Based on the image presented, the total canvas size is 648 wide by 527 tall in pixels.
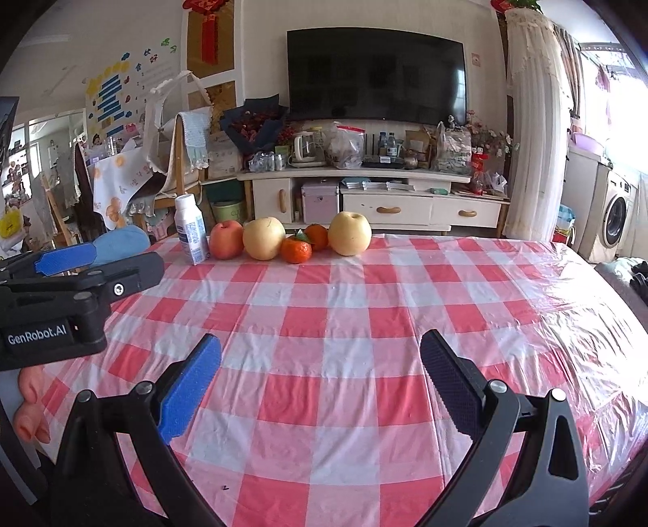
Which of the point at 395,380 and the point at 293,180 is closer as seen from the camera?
the point at 395,380

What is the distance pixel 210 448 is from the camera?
15.9cm

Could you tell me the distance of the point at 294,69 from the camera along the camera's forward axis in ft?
4.09

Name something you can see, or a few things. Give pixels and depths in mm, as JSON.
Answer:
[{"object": "red-checked tablecloth", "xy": [344, 324], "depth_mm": 303}, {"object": "white milk carton", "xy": [191, 229], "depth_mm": 419}]

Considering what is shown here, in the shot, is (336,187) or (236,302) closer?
(236,302)

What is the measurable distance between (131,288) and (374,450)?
20.9 centimetres

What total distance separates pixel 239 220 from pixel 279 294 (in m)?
1.41

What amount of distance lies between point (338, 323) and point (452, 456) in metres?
0.21

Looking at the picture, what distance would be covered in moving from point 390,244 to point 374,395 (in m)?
0.34

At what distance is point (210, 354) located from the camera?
0.10 metres

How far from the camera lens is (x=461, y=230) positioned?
151.6 centimetres

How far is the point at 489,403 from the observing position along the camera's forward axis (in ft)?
0.19

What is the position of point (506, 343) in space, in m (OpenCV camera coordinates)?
(0.239, 0.101, 0.239)

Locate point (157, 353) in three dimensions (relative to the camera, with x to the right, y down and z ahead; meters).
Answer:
(-0.209, 0.114, 0.254)

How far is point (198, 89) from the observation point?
133.3 centimetres

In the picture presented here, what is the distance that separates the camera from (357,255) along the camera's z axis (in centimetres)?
45.6

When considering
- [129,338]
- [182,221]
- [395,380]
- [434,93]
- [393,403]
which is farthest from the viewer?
[434,93]

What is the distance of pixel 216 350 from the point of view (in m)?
0.10
